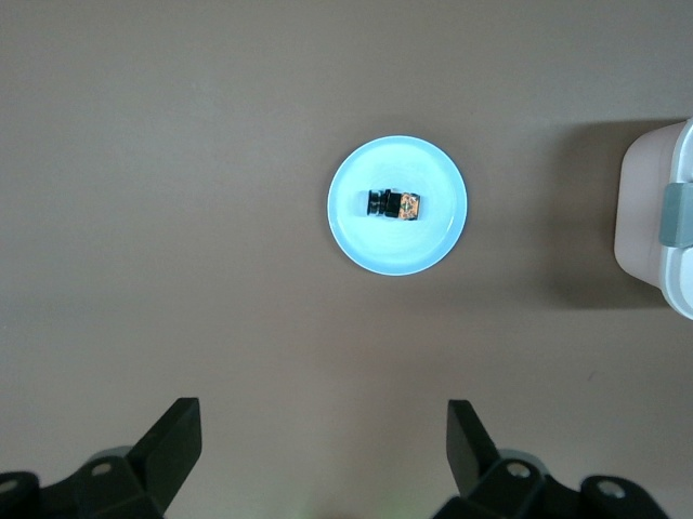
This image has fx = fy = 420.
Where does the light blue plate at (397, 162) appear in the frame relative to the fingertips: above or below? Above.
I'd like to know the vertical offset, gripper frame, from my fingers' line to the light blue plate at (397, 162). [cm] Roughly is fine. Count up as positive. 16
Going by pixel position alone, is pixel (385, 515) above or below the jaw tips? Below.
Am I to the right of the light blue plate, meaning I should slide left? No.
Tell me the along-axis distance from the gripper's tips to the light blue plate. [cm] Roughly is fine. 41
